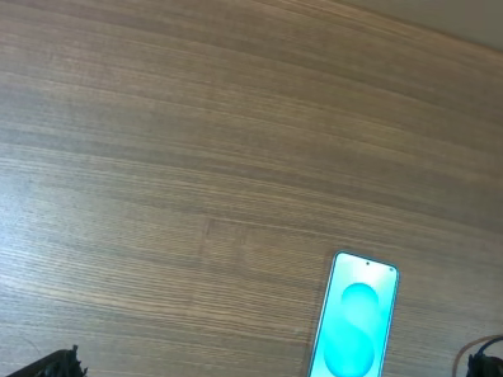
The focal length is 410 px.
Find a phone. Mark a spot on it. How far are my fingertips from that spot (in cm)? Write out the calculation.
Where the fingertips would meet: pixel (278, 375), depth ≈ 9.5 cm
Phone: pixel (362, 284), depth ≈ 41.4 cm
Ahead = object depth - fingertip depth = 41.4 - 9.5 = 31.9 cm
Right of the fingertips ≈ 8.1 cm
Down from the fingertips ≈ 2.2 cm
Distance = √(ahead² + right² + down²) = √(31.9² + 8.1² + 2.2²) = 33.0 cm
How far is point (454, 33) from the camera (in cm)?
50.6
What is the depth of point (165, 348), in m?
0.373
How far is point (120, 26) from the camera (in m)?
0.423
